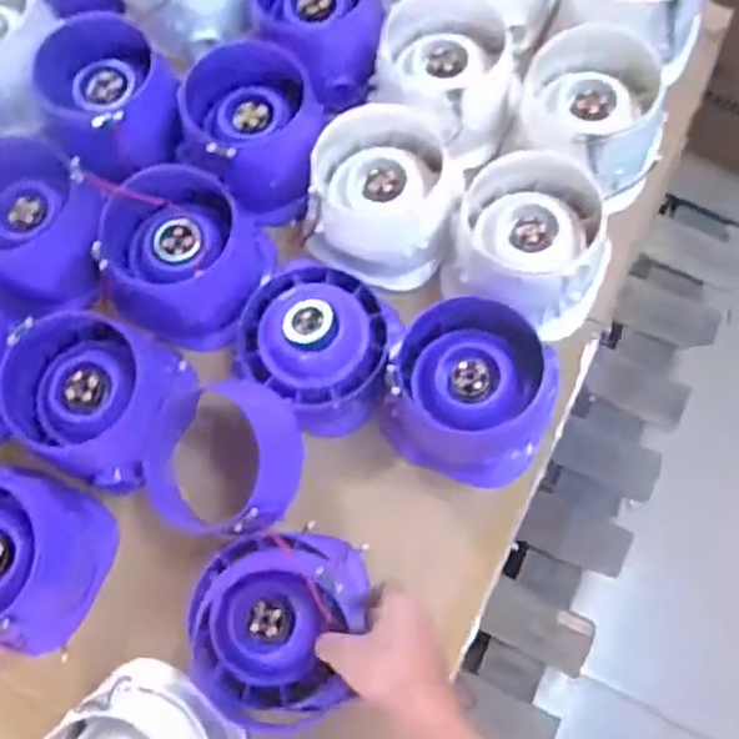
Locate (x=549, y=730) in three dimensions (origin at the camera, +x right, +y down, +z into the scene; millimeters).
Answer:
(239, 478, 1043)

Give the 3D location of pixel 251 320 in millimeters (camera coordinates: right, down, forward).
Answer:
(-102, -43, 684)

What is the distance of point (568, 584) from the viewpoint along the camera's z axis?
3.734 feet

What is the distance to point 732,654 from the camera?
123.9 cm

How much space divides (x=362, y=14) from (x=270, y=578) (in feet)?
1.714

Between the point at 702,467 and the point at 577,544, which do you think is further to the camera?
the point at 702,467

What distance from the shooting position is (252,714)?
0.586 metres

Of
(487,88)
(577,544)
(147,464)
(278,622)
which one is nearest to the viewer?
(278,622)

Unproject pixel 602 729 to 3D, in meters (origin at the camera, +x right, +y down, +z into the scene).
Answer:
(0.362, 0.561, 1.227)

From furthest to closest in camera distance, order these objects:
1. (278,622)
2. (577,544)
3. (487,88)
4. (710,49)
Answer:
(577,544), (710,49), (487,88), (278,622)

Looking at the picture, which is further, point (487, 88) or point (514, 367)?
point (487, 88)

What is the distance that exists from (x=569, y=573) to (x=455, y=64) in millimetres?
744

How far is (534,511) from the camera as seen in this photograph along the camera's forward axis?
1152 mm

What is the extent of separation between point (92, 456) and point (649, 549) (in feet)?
3.337

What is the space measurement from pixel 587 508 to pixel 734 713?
402 millimetres

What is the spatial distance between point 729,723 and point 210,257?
1066 mm

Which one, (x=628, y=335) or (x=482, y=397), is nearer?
(x=482, y=397)

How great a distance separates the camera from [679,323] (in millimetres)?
1180

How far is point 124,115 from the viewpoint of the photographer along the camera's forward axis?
2.280 ft

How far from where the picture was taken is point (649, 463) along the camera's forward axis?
1.143 metres

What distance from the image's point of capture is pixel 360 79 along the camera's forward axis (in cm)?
76.8

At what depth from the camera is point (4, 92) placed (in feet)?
2.402

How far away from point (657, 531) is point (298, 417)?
0.912 metres
